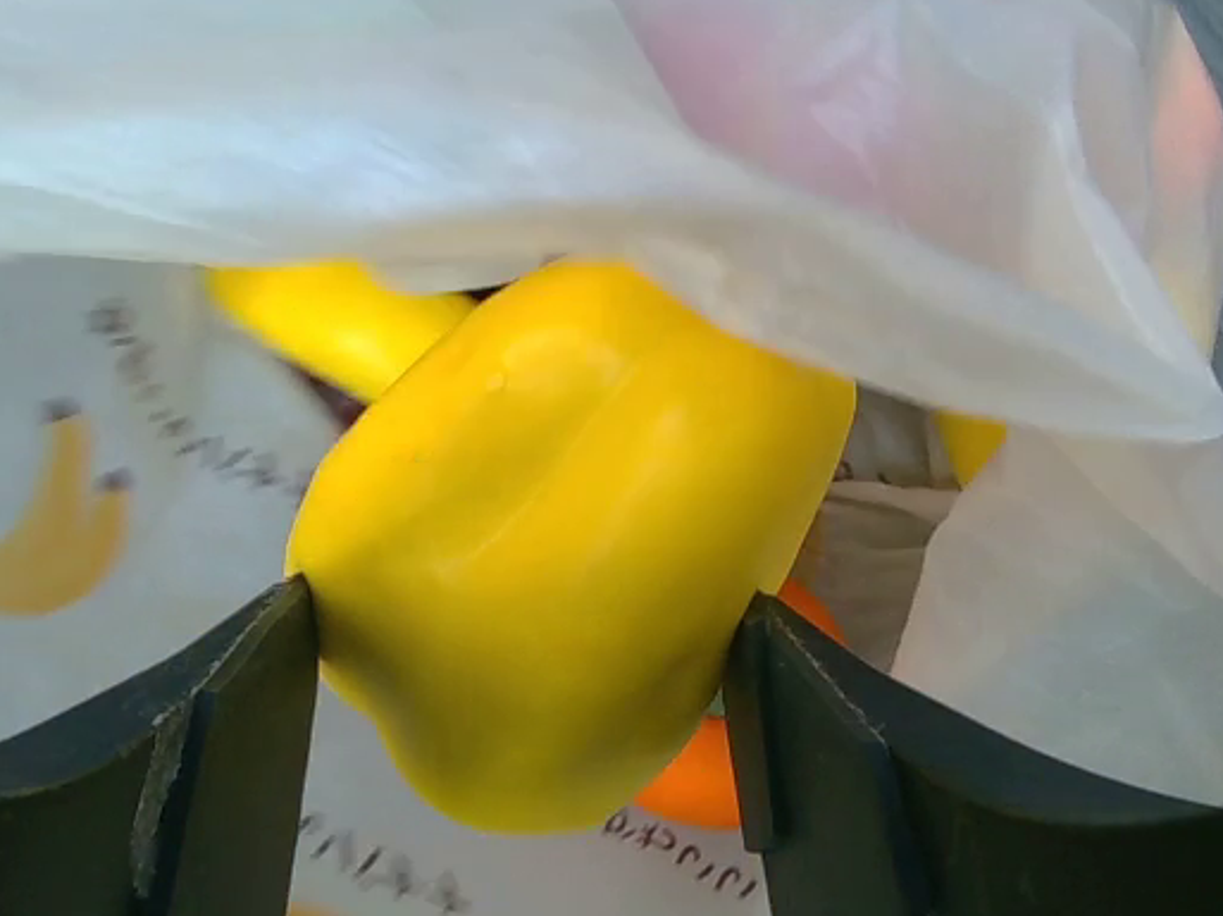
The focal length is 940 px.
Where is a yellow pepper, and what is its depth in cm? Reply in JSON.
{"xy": [535, 542], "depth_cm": 12.7}
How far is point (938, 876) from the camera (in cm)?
7.1
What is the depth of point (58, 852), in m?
0.064
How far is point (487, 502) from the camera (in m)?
0.129
